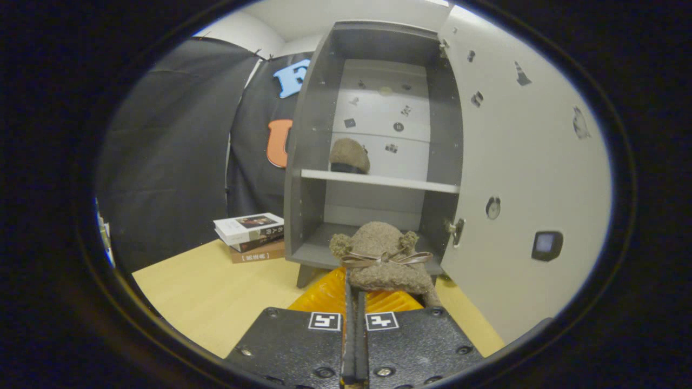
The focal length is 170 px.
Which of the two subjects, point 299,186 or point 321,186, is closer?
point 299,186

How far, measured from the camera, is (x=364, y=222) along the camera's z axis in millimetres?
618

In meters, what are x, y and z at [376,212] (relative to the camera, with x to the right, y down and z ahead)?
(0.088, 0.065, 0.609)

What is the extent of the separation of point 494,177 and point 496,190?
0.084ft

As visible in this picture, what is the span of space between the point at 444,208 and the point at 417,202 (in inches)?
7.46

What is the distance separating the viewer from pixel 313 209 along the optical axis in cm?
49.6

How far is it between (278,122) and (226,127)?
34.2 centimetres

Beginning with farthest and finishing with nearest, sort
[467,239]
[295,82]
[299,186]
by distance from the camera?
[295,82]
[299,186]
[467,239]

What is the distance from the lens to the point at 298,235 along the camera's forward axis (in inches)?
15.39

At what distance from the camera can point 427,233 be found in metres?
0.49

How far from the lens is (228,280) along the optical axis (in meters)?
0.34

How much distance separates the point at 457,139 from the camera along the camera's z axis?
330 millimetres

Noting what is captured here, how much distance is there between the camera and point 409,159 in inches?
22.59

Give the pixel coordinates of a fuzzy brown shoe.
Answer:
(383, 258)

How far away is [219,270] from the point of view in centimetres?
37.0

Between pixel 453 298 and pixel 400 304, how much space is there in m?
0.43

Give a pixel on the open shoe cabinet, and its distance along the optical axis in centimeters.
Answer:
(311, 162), 42.3 centimeters

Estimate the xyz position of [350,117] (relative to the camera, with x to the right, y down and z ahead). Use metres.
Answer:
(-0.002, -0.327, 0.573)

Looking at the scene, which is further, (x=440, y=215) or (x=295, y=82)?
(x=295, y=82)
